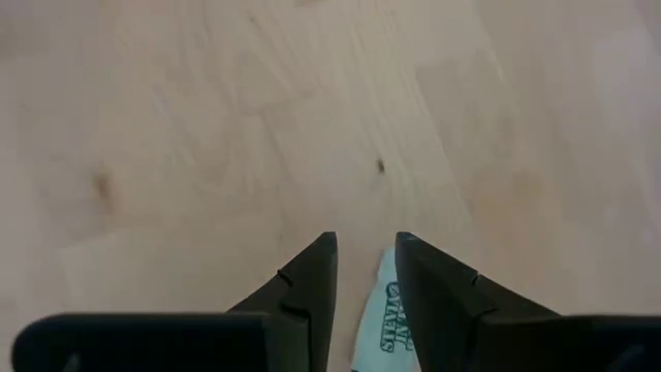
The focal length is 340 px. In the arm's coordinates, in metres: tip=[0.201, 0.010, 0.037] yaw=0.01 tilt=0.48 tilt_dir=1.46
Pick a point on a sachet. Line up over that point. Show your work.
Sachet: at (388, 309)
Spot straight below the gripper: (348, 239)
Gap right in the picture: about 0.019 m
Gap up in the picture: about -0.033 m
Picture right, in the arm's axes = (cos(yaw), sin(yaw)) = (cos(0.01), sin(0.01)) = (1.000, 0.010)
Picture up, in the arm's axes = (-sin(yaw), cos(yaw)) = (-0.010, 1.000)
Move = gap right * picture right + gap up * picture up = 0.019 * (1.000, 0.010) + (-0.033) * (-0.010, 1.000) = (0.019, -0.033) m
Goal = tip + move = (0.201, 0.010) + (0.019, -0.033) = (0.220, -0.023) m
Distance to move = sqrt(0.019^2 + (-0.033)^2) = 0.038 m
Already lined up (within 0.02 m)? 0.038 >= 0.02, so no
